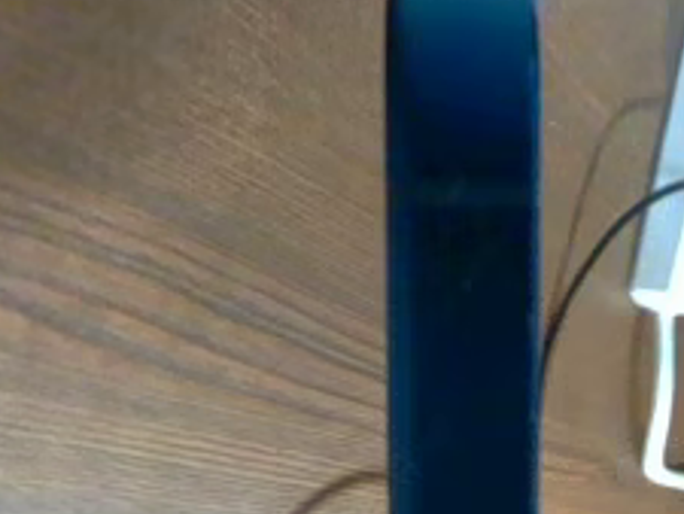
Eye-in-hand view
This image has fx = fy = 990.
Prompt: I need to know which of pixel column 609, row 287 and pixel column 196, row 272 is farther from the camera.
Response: Pixel column 609, row 287.

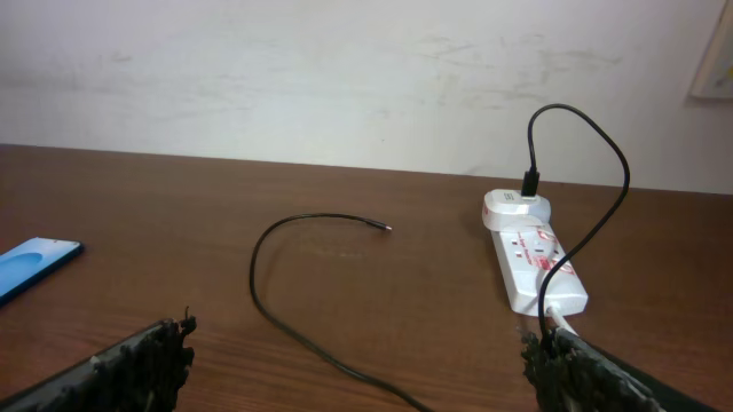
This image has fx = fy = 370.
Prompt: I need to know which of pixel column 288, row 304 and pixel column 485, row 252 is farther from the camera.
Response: Pixel column 485, row 252.

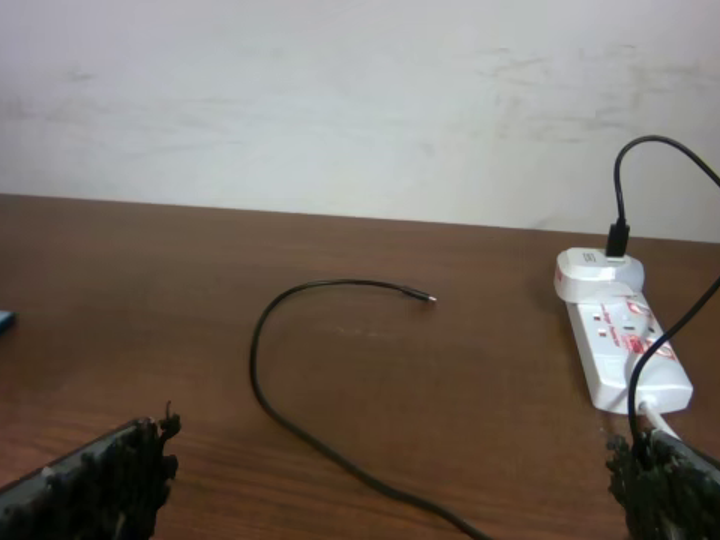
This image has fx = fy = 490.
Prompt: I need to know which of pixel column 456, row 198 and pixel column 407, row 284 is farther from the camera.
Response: Pixel column 456, row 198.

